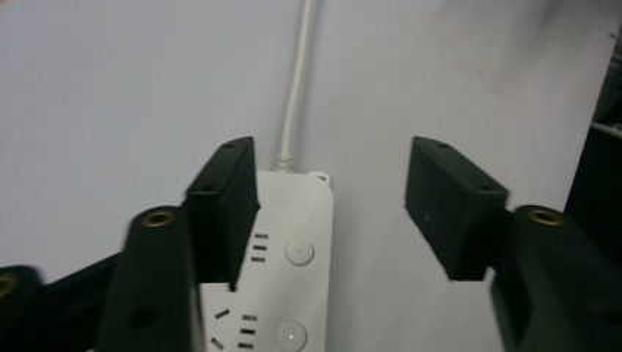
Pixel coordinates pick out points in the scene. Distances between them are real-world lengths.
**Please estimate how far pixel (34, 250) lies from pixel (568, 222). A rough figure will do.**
28 cm.

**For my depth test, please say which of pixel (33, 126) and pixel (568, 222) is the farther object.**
Pixel (33, 126).

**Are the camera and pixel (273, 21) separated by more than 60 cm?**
No.

